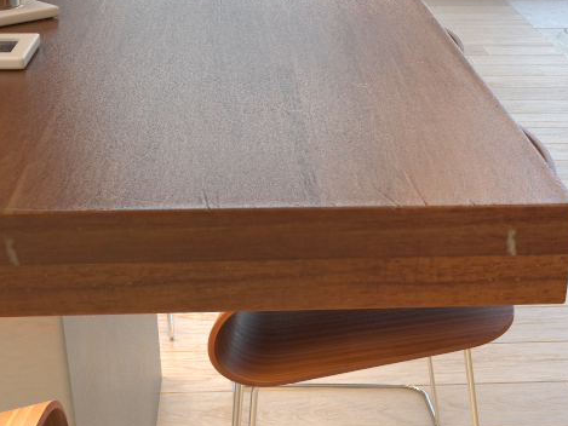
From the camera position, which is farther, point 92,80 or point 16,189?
point 92,80

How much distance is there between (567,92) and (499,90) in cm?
27

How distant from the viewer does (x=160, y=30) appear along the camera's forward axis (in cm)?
113

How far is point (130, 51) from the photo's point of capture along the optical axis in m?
1.05

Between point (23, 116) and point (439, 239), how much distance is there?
14.1 inches

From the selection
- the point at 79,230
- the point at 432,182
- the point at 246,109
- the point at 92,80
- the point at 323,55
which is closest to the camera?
the point at 79,230

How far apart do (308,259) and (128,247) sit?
115 mm

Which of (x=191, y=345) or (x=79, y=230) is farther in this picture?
(x=191, y=345)

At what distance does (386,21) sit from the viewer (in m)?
1.18

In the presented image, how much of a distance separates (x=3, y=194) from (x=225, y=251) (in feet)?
0.49

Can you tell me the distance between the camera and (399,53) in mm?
1045

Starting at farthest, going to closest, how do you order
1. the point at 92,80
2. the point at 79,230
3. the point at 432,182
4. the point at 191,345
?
the point at 191,345 → the point at 92,80 → the point at 432,182 → the point at 79,230

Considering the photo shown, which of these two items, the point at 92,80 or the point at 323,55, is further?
the point at 323,55

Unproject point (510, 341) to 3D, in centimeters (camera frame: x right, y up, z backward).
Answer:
(52, -30, -240)

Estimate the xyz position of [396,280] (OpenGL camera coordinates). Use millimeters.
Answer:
(75, -45, -699)

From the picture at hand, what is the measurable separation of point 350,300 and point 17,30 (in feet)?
1.90

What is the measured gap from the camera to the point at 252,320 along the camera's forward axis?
4.09 feet

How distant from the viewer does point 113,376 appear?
145cm

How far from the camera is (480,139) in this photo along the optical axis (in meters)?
0.80

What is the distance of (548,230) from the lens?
69 centimetres

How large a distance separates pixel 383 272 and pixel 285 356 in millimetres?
507

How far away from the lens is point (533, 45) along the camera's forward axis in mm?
5041

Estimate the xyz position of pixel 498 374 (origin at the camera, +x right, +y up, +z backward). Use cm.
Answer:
(47, -35, -226)
